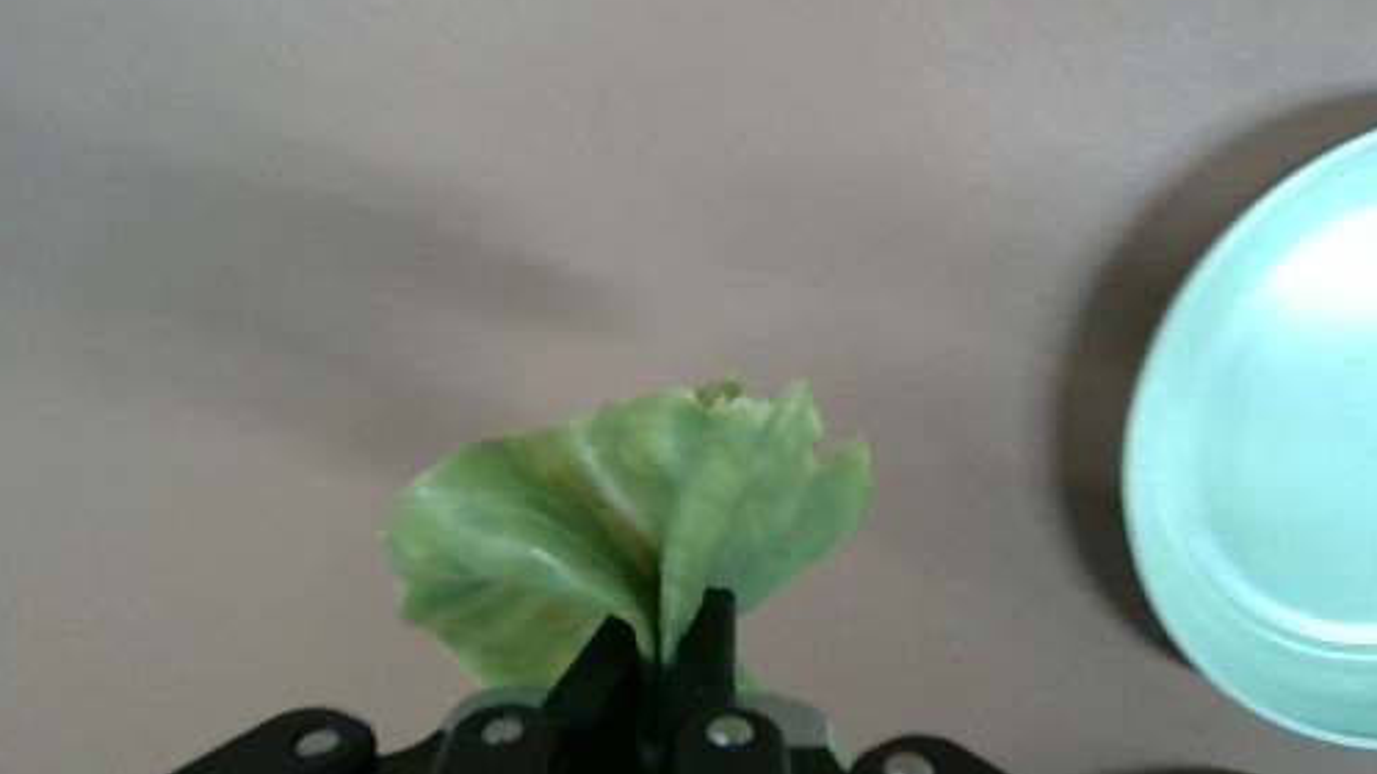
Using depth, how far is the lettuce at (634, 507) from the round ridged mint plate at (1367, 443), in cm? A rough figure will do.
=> 28 centimeters
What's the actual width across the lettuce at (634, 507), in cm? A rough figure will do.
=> 3 centimeters
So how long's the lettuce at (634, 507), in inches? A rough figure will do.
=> 3 inches
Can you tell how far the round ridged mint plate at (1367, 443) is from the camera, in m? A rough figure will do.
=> 0.33 meters
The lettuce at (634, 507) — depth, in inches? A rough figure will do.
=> 6 inches
